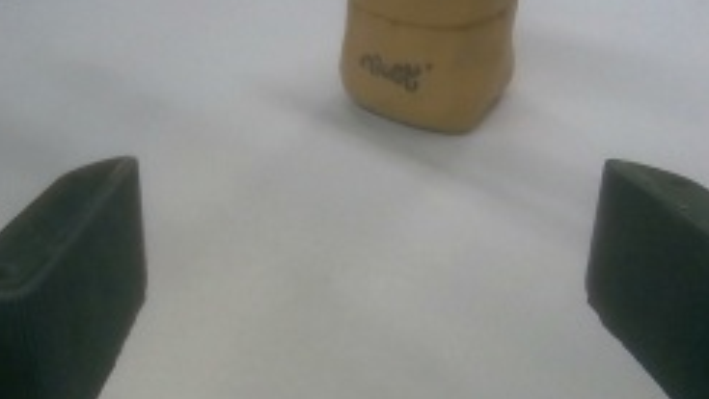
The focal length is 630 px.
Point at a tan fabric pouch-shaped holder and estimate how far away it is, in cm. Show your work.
Location: (426, 56)
Edges: (348, 28), (509, 41)
Span in the image = sqrt((509 - 348)^2 + (41 - 28)^2) = 162 px
True span: about 7.3 cm
Distance = focal length * true span / span in the image = 630 * 7.3 / 162 = 28.4 cm
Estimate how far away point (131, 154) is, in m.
0.320
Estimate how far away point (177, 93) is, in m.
0.359
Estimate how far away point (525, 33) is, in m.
0.366
